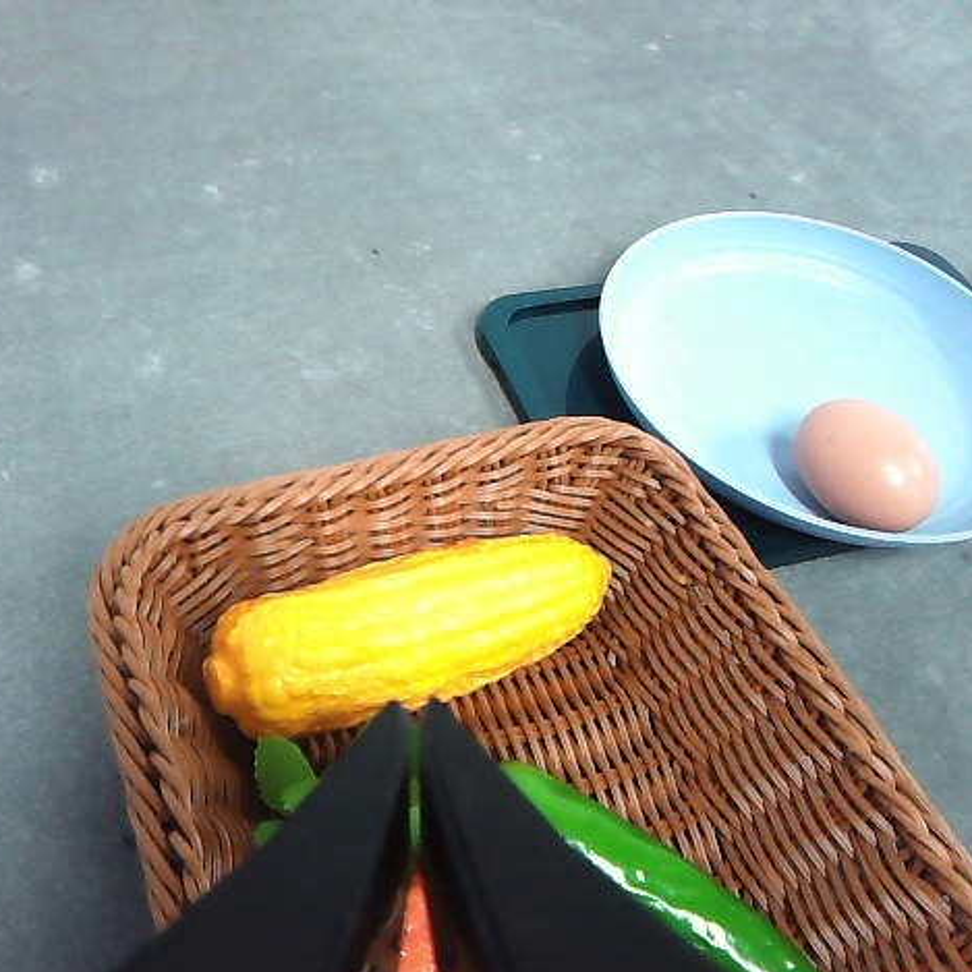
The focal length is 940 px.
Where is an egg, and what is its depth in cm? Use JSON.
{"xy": [867, 465], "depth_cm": 37.8}
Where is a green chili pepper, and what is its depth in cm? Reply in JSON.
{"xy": [693, 902], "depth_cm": 25.3}
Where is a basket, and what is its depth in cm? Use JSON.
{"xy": [697, 709], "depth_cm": 30.8}
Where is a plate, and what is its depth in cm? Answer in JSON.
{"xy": [742, 320], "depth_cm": 47.2}
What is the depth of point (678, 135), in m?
0.585
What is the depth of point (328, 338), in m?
0.434
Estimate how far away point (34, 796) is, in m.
0.292
